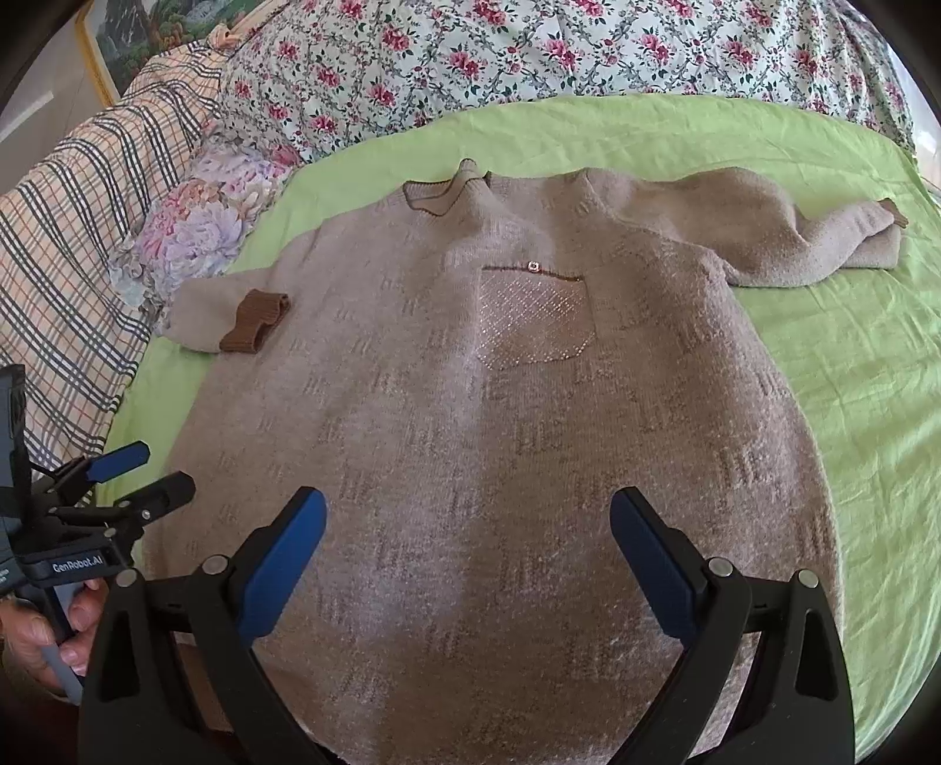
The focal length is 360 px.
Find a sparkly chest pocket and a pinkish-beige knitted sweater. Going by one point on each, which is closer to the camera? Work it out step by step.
Sparkly chest pocket: pixel (533, 318), depth ≈ 23.5 cm
Pinkish-beige knitted sweater: pixel (471, 442), depth ≈ 19.8 cm
Comparison: 19.8 < 23.5
Closer: pinkish-beige knitted sweater
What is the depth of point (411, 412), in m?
0.22
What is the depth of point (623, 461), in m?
0.15
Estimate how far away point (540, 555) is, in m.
0.14
